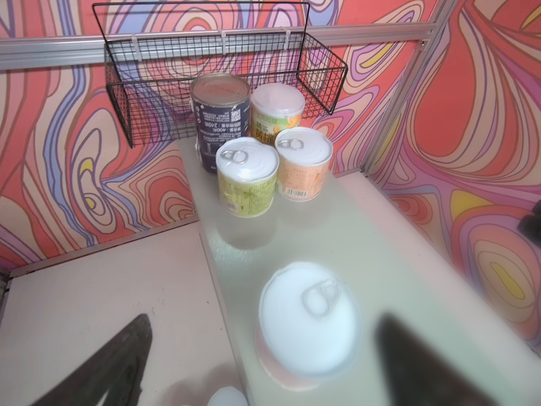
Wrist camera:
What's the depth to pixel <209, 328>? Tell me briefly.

The distance between the lens and pixel <209, 328> is 52.5 centimetres.

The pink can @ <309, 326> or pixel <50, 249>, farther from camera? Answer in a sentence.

Of the pair the pink can @ <309, 326> and pixel <50, 249>, the one farther out is pixel <50, 249>.

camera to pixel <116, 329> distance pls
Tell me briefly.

By my estimate, pixel <116, 329> is 50.4 centimetres from the camera.

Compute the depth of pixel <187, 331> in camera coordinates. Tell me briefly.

Along the camera's viewing axis, pixel <187, 331> is 51.7 centimetres out.

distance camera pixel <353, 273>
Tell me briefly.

The camera is separated from pixel <353, 273> by 26.1 centimetres.

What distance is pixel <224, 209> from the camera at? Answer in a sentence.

In this image, the depth of pixel <224, 209> is roughly 29.7 centimetres.

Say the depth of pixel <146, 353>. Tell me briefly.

In camera coordinates, pixel <146, 353> has a depth of 9.2 centimetres.

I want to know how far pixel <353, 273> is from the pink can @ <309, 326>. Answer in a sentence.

A string stretched from pixel <353, 273> to the pink can @ <309, 326> would measure 11.7 centimetres.

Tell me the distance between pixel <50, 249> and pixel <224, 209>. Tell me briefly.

As the crow flies, pixel <50, 249> to pixel <224, 209> is 61.3 centimetres.

